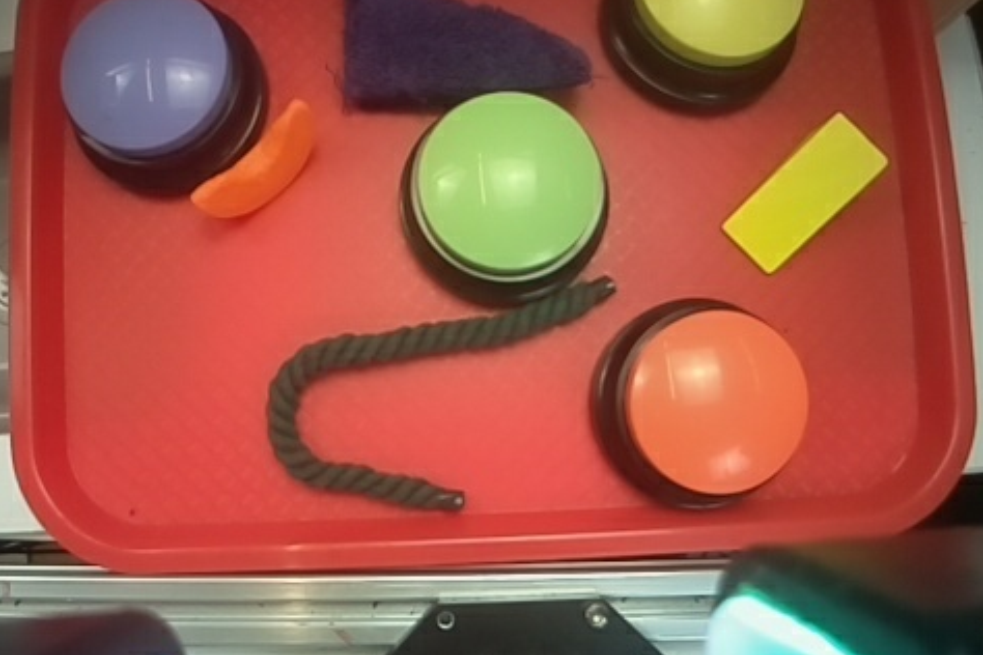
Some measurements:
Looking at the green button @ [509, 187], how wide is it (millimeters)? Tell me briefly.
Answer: The width across the green button @ [509, 187] works out to 83 millimeters.
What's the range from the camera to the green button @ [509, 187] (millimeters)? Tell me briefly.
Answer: The green button @ [509, 187] lies at roughly 269 millimeters from the camera.
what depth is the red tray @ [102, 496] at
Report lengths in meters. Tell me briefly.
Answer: The range from the camera to the red tray @ [102, 496] is 0.293 meters.
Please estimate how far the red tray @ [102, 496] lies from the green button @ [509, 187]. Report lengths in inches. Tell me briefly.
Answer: The real-world distance between the red tray @ [102, 496] and the green button @ [509, 187] is approximately 8.5 inches.
